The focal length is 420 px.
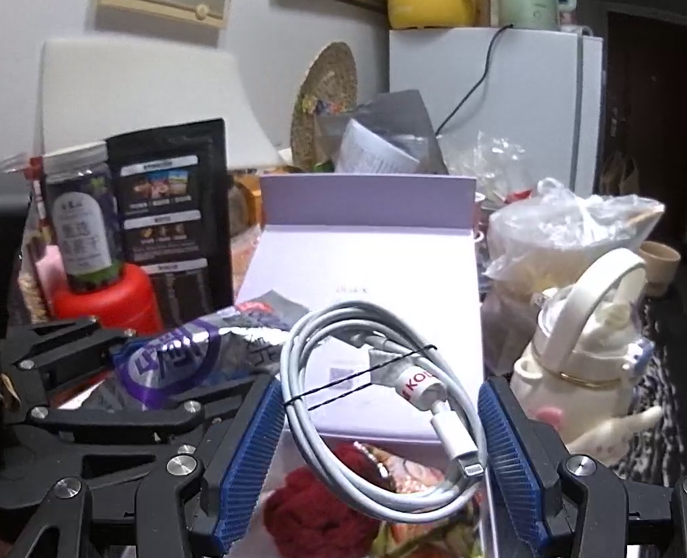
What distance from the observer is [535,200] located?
37.5 cm

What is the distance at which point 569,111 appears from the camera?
2.433 ft

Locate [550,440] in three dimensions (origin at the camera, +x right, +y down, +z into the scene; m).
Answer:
(0.047, 0.038, 0.082)

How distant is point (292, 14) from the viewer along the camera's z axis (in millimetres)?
708

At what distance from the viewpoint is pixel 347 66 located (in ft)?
2.150

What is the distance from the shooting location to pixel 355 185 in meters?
0.407

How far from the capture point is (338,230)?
1.399 ft

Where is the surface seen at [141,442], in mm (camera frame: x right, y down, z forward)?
(-74, 58, 129)

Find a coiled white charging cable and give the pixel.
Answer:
(371, 406)

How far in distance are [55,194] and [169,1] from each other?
15.13 inches

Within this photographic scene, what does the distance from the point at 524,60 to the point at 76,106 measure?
841 millimetres

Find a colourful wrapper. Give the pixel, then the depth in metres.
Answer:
(426, 541), 0.212 metres

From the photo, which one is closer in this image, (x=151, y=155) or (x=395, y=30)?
(x=151, y=155)

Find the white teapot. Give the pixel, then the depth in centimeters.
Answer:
(579, 366), 22.9 centimeters

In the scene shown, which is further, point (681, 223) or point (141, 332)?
point (681, 223)

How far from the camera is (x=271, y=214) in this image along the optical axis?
438 millimetres

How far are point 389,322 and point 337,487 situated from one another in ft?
0.174

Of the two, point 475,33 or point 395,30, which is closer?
point 475,33

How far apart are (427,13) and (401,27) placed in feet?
0.273

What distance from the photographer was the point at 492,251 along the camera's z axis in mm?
383
